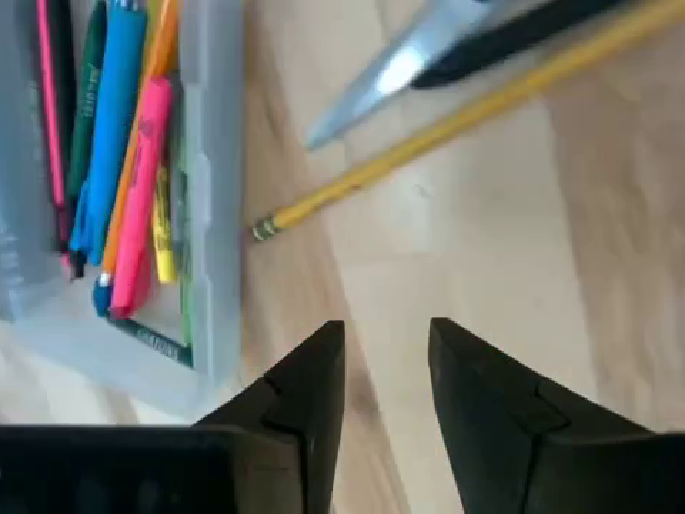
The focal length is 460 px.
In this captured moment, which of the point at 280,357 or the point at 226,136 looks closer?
the point at 226,136

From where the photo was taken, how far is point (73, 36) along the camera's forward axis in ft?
0.684

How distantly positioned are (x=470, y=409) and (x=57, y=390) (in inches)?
13.64

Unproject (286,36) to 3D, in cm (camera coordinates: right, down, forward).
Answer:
(-2.1, -8.1, 17.0)

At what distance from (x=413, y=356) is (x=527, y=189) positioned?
0.080 m

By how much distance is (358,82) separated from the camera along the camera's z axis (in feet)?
0.536

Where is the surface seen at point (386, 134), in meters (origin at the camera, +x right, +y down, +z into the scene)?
(0.016, -0.043, 0.165)

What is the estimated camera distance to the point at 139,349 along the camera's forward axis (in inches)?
9.34

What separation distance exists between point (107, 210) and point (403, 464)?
0.179m

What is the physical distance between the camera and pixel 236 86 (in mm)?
174

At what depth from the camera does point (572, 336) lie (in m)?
0.158

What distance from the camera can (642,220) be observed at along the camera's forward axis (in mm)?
138

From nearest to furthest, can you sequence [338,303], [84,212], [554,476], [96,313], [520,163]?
[554,476] < [520,163] < [338,303] < [84,212] < [96,313]

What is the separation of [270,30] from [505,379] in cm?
15.3

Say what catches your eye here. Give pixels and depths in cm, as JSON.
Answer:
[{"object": "yellow pencil", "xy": [458, 120], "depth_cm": 15.0}, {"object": "box", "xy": [219, 214], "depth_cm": 17.5}]

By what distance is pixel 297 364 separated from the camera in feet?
0.260

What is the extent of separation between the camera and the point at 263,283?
212 mm

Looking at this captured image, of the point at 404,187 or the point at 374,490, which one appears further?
the point at 374,490
